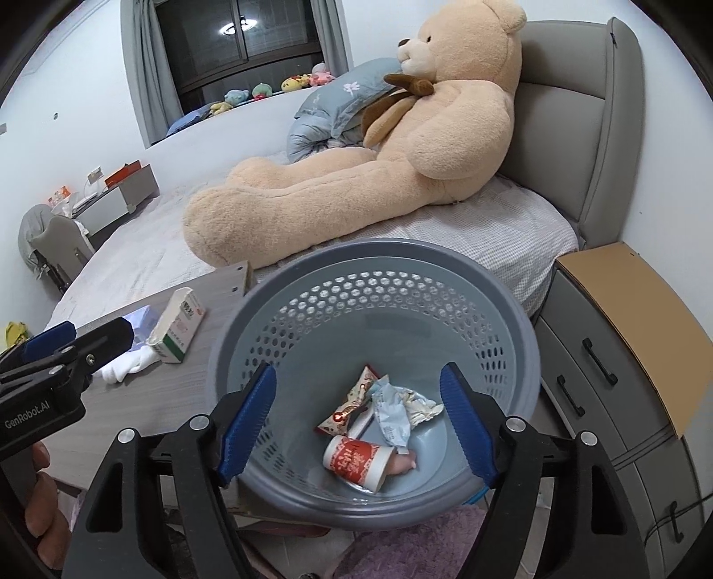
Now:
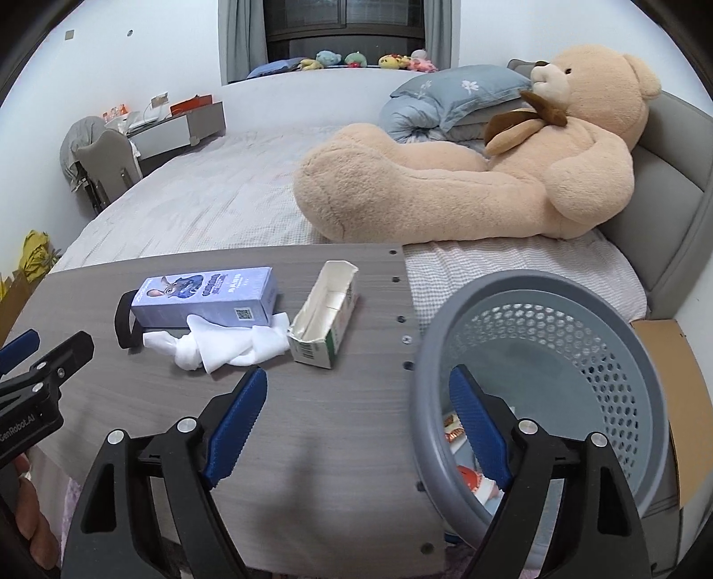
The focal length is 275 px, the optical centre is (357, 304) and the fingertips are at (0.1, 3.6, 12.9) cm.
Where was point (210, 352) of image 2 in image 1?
[118, 368]
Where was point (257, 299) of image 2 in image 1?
[138, 327]
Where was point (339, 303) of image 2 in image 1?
[175, 316]
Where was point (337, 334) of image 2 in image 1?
[180, 337]
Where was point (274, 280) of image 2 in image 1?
[155, 313]
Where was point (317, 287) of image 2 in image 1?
[167, 309]
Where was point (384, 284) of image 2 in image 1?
[226, 295]
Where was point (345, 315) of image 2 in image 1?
[186, 324]
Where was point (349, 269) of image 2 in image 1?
[185, 292]
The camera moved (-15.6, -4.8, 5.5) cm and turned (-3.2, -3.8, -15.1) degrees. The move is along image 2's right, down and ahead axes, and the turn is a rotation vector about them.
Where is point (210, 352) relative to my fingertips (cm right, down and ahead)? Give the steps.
Match in image 1: (118, 368)
Lens distortion: too large to triangulate
Depth ≈ 18.2 cm
Right of the camera ≈ -11.0 cm
Down from the camera ≈ 3.6 cm
From the fingertips = (right, down, depth) - fingertips = (-11.0, 3.6, 18.2) - (0.1, 3.6, 12.9) = (-11.1, 0.0, 5.3) cm
Would closing now pinch that exact spot? no
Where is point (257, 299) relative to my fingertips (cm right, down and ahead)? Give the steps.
Match in image 1: (138, 327)
Lens distortion: too large to triangulate
Depth ≈ 20.1 cm
Right of the camera ≈ -7.7 cm
Down from the camera ≈ -0.4 cm
From the fingertips = (right, down, depth) - fingertips = (-7.7, -0.4, 20.1) - (0.1, 3.6, 12.9) = (-7.8, -4.0, 7.2) cm
Would closing now pinch that exact spot? no
